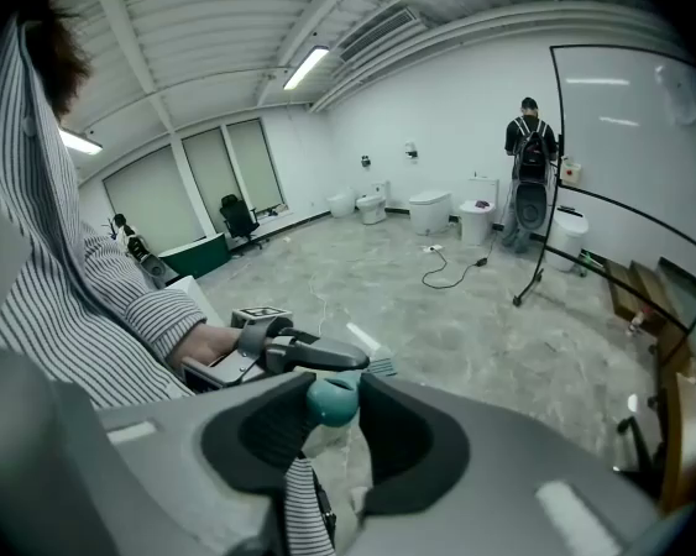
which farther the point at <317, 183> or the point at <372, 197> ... The point at <317, 183>.
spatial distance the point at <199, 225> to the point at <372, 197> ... 347 cm.
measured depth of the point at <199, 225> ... 310 cm.
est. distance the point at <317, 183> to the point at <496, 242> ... 391 cm.
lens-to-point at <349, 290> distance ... 167 cm.
